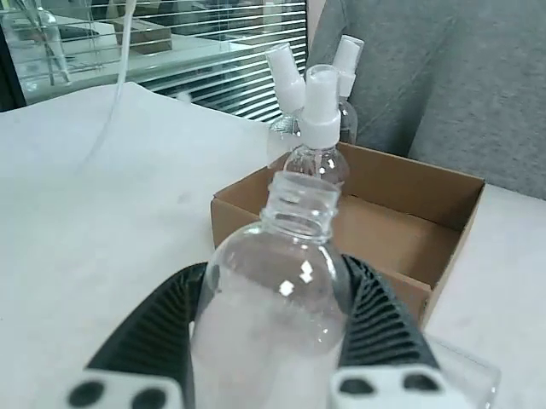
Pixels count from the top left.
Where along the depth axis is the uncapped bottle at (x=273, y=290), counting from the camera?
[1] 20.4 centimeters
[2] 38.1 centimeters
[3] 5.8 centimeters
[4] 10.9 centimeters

[4]

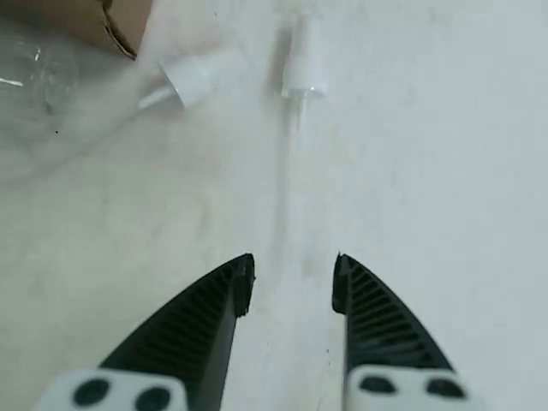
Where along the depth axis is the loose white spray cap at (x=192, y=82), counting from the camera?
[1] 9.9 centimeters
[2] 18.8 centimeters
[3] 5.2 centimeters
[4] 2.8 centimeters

[2]

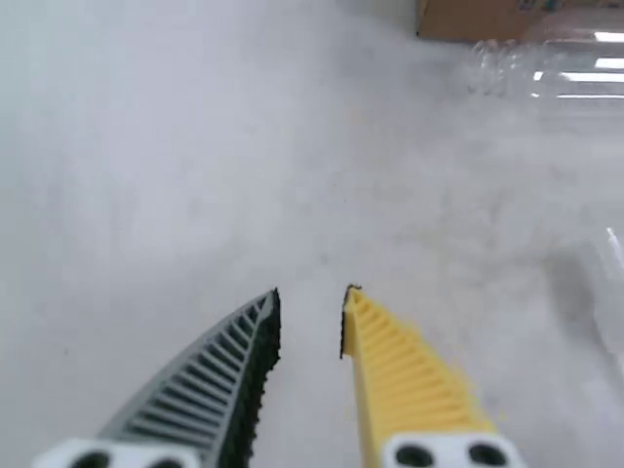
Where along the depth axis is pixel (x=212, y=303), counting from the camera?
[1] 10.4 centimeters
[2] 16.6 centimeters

[2]

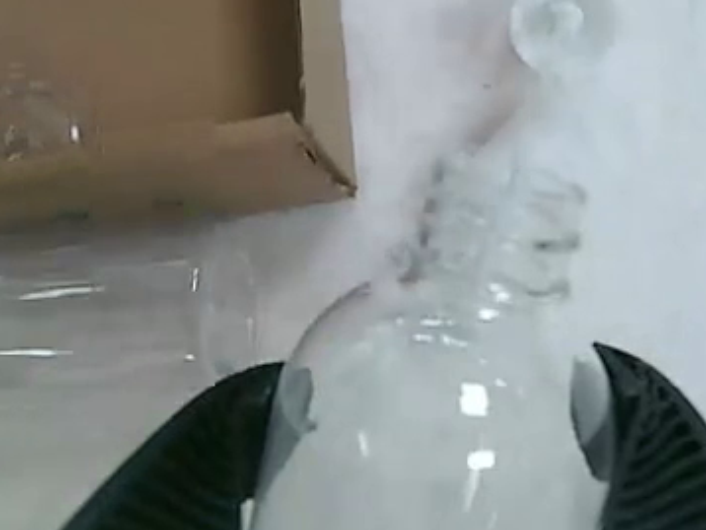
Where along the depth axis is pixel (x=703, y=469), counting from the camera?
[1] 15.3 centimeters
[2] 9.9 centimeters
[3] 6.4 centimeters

[2]

